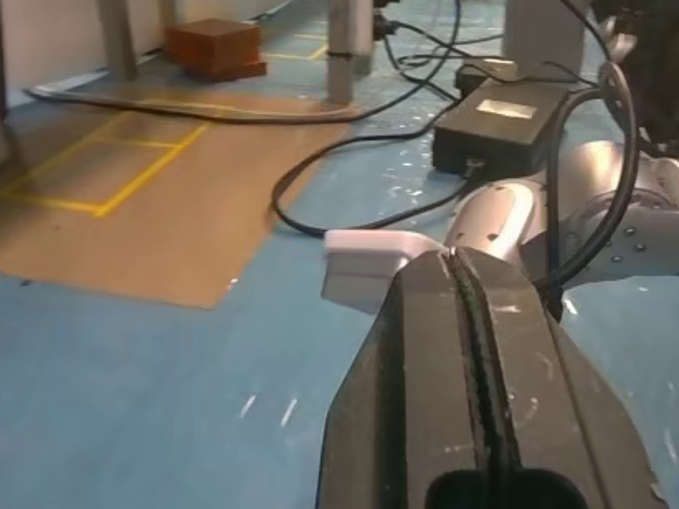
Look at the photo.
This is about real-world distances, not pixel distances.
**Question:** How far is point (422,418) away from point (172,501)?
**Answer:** Somewhere around 0.296 meters.

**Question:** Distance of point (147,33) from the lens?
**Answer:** It's about 0.957 meters away.

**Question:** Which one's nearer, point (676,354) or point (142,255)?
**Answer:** Point (676,354) is the nearer one.

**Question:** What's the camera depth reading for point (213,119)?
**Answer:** Point (213,119) sits about 0.765 meters away.

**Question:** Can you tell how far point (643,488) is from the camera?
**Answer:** I'd say 0.061 meters.

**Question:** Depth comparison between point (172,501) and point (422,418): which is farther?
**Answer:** Point (172,501) is further away.

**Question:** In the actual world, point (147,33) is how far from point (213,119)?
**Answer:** It's about 0.290 meters.

